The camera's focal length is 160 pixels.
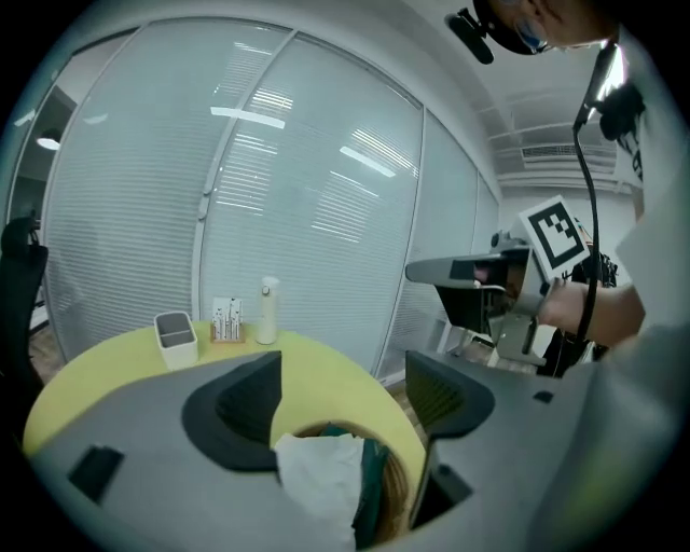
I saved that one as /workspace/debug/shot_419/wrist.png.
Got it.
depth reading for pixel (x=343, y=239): 75 cm.
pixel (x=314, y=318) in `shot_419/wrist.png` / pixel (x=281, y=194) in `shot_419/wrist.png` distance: 57 cm.
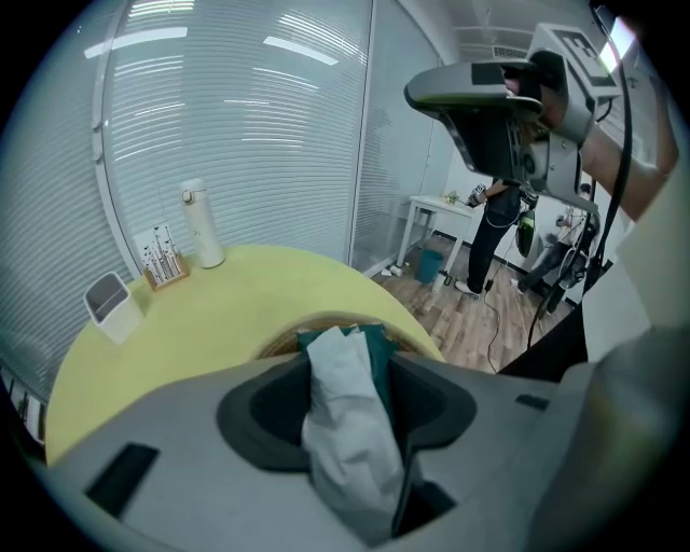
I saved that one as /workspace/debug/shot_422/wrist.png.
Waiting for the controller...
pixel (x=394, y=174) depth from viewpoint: 107 cm.
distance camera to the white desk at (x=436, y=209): 128 cm.
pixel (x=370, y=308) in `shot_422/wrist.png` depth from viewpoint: 28 cm.
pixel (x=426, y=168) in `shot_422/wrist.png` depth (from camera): 144 cm.
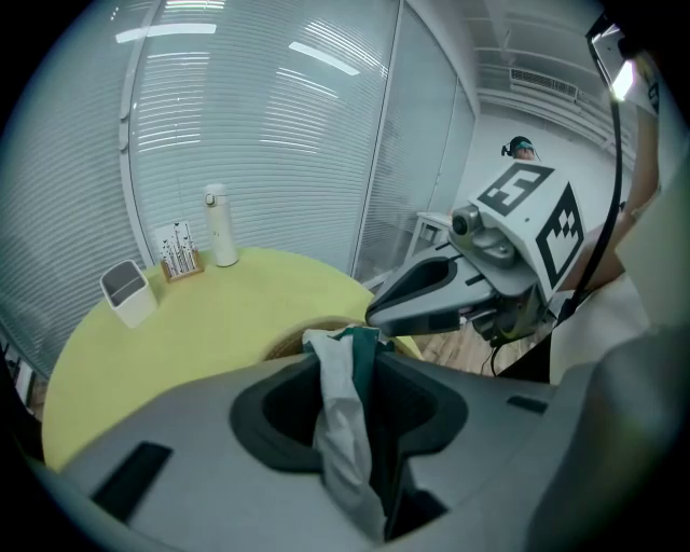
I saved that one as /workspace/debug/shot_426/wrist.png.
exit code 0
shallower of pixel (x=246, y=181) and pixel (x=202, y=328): Pixel (x=202, y=328).
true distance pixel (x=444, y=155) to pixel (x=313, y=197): 158 cm.
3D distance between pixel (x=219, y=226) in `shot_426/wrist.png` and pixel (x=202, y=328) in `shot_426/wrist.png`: 23 cm.
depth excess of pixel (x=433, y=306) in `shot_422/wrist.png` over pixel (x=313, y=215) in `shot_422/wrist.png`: 60 cm.
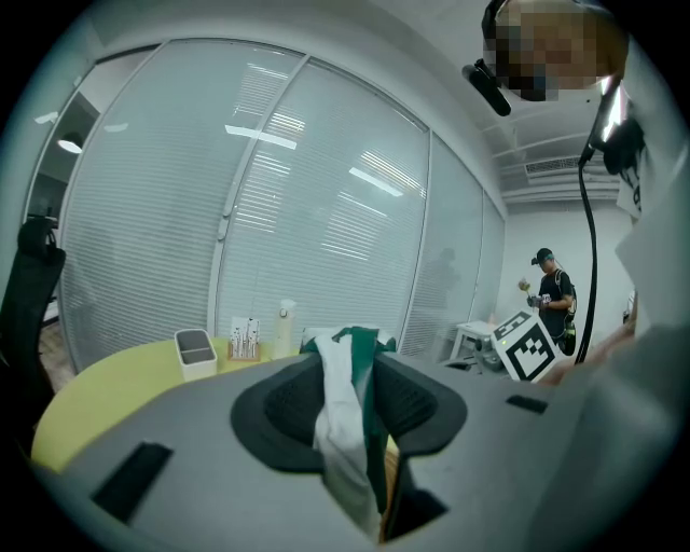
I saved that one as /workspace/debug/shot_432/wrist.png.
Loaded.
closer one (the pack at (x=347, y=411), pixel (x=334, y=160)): The pack at (x=347, y=411).
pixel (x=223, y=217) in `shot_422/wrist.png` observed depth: 47 cm.
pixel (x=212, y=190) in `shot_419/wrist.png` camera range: 45 cm.
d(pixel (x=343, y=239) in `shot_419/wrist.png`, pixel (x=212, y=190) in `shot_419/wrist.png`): 58 cm.
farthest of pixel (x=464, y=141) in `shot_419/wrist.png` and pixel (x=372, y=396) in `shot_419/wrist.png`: Pixel (x=464, y=141) in `shot_419/wrist.png`.
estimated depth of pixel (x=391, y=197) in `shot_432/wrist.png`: 86 cm.
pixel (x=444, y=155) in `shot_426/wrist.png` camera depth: 131 cm.
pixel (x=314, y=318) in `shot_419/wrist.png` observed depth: 76 cm.
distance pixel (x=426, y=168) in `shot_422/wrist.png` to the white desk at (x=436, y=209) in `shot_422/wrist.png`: 58 cm.
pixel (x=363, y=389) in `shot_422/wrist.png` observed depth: 8 cm.
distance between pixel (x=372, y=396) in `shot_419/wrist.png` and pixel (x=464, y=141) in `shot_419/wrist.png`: 212 cm.
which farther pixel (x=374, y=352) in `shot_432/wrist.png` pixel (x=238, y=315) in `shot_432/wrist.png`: Pixel (x=238, y=315) in `shot_432/wrist.png`.
